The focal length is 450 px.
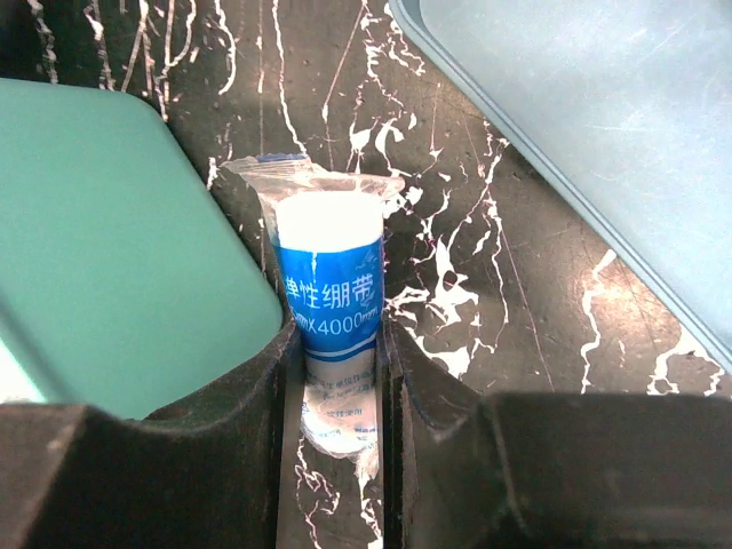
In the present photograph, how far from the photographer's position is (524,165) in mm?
179

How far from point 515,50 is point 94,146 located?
15.9 centimetres

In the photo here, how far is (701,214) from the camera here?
0.536 feet

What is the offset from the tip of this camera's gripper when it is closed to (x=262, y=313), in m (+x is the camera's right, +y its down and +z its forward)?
(-0.040, -0.001, 0.058)

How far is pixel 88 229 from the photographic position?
14.6 centimetres

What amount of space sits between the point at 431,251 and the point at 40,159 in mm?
148

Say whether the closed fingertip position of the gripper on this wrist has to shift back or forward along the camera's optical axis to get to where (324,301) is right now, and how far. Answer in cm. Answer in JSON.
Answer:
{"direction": "back", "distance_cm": 3.0}

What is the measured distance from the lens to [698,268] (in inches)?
6.64

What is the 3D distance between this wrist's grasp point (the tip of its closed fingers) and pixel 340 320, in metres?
0.028

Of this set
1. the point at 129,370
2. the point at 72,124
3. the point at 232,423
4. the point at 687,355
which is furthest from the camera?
the point at 687,355

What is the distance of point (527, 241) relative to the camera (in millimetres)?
188

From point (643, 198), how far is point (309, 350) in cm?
13.6

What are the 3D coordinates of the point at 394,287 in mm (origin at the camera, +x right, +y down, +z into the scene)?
(13, 4, 214)

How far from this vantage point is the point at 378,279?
0.415 ft

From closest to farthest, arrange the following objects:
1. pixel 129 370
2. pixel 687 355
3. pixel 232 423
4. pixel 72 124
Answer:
pixel 232 423, pixel 129 370, pixel 72 124, pixel 687 355

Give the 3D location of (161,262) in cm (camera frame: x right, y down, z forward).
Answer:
(-7.6, -0.6, 16.7)

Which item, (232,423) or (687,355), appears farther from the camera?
(687,355)

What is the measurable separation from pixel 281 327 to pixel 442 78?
13.3cm

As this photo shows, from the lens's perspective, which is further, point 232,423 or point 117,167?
point 117,167

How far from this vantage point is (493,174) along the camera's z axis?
18.4 centimetres

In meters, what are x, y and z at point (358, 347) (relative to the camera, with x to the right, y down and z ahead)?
(-0.002, 0.019, 0.129)

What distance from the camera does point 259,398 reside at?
0.268ft

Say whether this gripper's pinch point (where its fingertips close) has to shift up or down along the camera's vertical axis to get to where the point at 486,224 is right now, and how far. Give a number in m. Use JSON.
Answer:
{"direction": "up", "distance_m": 0.040}

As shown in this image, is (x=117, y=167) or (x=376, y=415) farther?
(x=117, y=167)

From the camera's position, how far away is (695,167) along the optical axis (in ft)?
0.523

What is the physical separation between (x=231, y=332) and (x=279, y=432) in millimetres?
106

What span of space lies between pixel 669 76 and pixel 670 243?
60 millimetres
